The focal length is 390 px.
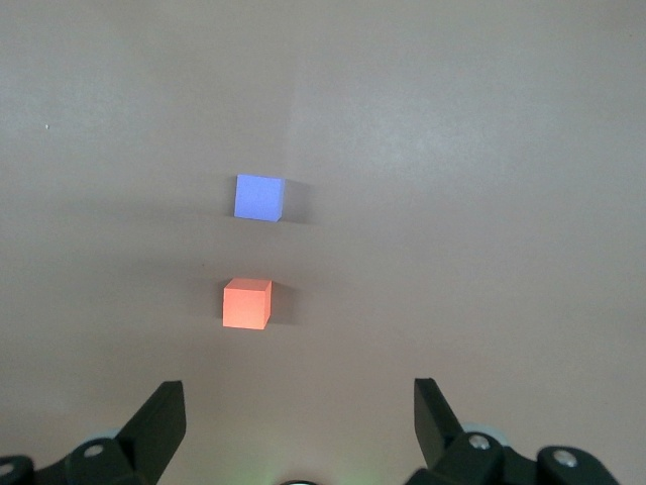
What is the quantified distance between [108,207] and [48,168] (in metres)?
0.107

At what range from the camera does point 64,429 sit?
0.694 meters

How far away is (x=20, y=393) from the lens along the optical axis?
681 millimetres

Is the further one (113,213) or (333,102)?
(113,213)

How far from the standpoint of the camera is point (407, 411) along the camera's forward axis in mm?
666

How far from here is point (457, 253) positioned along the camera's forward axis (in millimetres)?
607

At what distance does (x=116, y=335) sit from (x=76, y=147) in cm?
31.1

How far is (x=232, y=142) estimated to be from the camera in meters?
0.584

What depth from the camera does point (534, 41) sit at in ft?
1.777

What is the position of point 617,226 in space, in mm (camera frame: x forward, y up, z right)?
(591, 26, 446)

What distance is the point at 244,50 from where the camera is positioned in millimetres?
556

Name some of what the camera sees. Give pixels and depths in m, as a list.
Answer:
- purple block (259, 197): 0.540 m
- orange block (247, 304): 0.575 m

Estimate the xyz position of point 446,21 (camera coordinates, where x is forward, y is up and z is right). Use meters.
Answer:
(0.540, 0.310, 0.169)

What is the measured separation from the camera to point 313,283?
0.626 metres

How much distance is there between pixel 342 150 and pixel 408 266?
0.206 metres

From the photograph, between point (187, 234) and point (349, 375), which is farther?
point (349, 375)

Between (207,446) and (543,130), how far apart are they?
2.481 ft

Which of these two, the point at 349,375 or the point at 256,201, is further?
the point at 349,375
